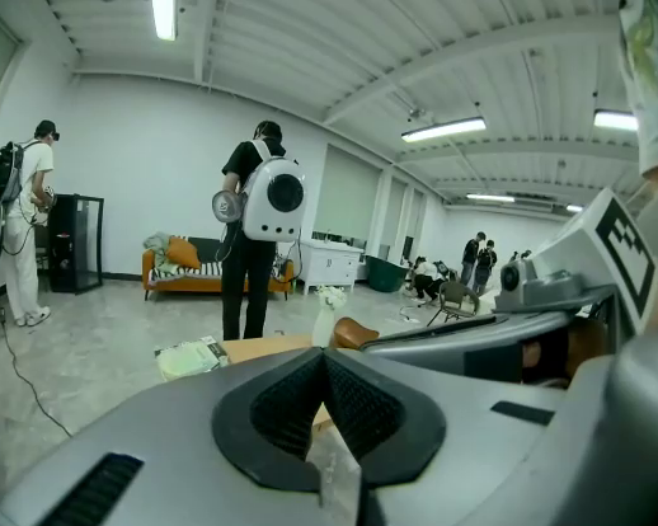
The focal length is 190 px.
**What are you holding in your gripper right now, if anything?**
Nothing that I can see

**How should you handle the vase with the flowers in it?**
Gently, keeping it upright

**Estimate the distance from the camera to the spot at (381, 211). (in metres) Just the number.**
4.02

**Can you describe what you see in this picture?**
A large white-walled room with several people standing or sitting, two of them wearing backpacks, along with an orange sofa, a white cabinet and a gripper in the foreground.

